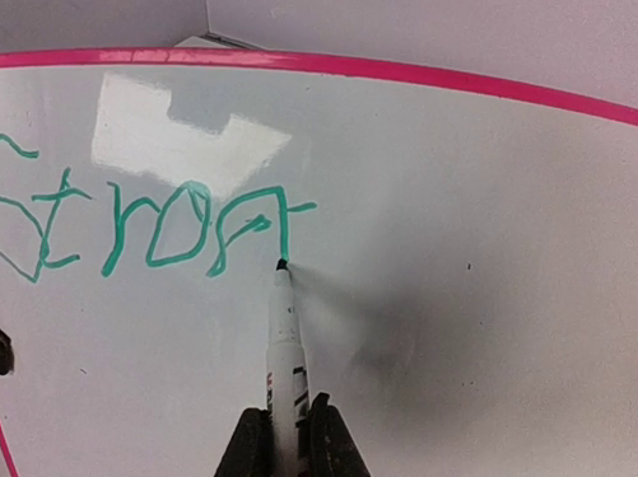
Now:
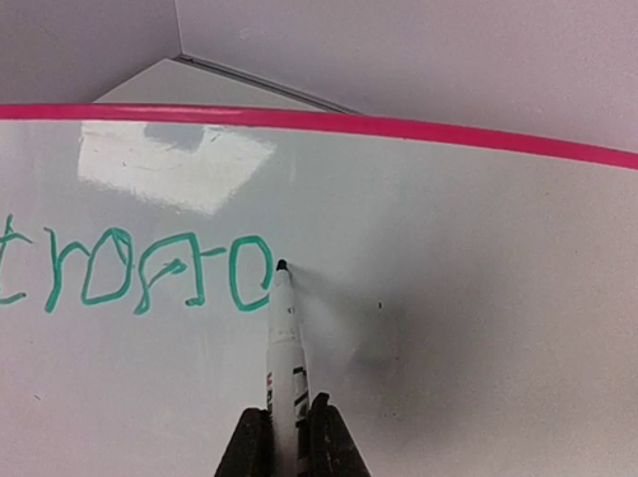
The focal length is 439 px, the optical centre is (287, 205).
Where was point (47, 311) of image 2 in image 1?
[104, 274]
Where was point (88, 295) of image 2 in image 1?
[154, 256]
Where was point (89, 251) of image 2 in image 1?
[160, 207]
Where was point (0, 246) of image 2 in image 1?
[53, 203]
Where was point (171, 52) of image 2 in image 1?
[199, 30]
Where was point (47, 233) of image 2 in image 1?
[111, 187]
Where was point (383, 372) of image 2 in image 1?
[467, 337]
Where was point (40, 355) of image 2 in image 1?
[91, 324]
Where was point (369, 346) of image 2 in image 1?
[456, 310]
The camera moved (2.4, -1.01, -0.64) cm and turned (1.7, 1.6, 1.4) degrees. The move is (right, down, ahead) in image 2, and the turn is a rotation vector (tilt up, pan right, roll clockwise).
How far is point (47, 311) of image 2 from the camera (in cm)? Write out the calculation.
In image 1: (104, 274)
Lens distortion: too large to triangulate
Depth: about 14.7 cm
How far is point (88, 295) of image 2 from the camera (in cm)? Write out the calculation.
In image 1: (154, 256)
Lens distortion: too large to triangulate
Depth: about 14.3 cm
